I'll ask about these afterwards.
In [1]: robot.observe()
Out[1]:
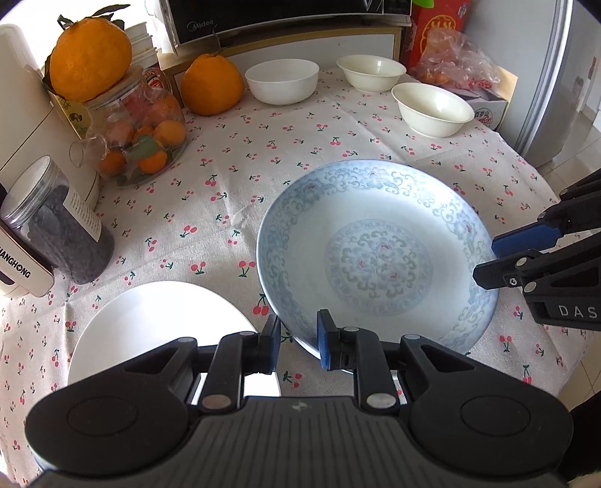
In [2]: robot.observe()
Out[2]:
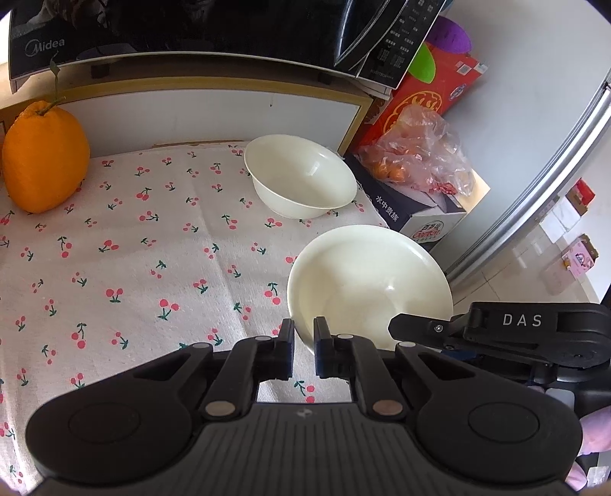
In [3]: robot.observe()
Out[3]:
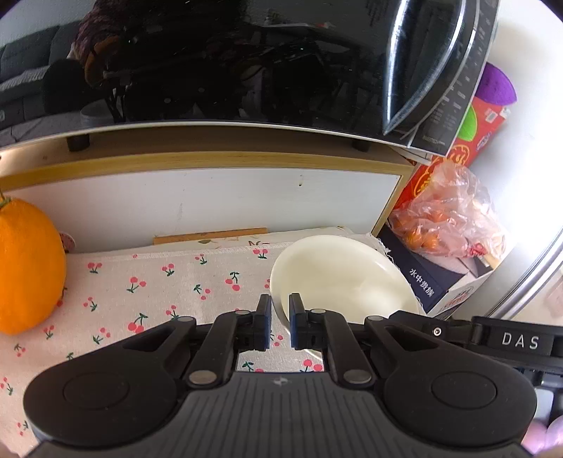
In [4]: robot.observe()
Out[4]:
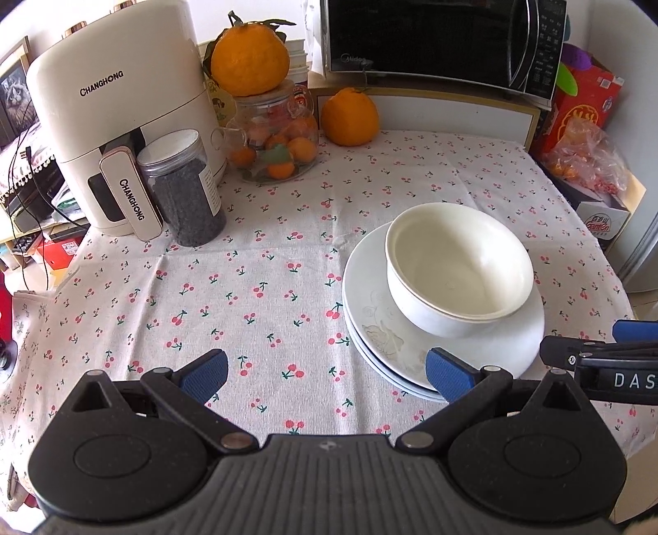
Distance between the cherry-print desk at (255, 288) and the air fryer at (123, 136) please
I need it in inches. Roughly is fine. ~9 in
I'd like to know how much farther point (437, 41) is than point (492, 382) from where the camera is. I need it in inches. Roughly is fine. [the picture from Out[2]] ~9 in
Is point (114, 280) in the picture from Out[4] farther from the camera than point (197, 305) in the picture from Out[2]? yes
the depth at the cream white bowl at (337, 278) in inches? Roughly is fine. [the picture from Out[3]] ~8 in
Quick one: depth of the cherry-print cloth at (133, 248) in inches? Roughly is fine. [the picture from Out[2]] ~8 in
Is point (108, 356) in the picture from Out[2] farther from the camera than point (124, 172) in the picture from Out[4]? no
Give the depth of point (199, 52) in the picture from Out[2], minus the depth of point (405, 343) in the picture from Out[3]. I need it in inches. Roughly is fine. 5 in
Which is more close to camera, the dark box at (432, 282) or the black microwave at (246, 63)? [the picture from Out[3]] the black microwave
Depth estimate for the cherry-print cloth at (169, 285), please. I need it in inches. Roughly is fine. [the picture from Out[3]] ~8 in
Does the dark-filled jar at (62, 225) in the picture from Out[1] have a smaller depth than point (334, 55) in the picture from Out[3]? no
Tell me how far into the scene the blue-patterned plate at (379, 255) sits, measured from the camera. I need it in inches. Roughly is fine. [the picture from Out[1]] ~8 in
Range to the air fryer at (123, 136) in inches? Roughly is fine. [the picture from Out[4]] ~10 in
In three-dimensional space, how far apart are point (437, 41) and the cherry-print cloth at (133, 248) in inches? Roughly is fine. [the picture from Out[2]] ~19 in
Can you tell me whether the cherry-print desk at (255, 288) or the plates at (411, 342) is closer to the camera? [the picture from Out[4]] the plates
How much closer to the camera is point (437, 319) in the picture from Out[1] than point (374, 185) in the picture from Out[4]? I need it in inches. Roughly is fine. 9 in
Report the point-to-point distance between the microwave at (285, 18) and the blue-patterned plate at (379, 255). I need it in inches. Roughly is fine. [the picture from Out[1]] ~16 in
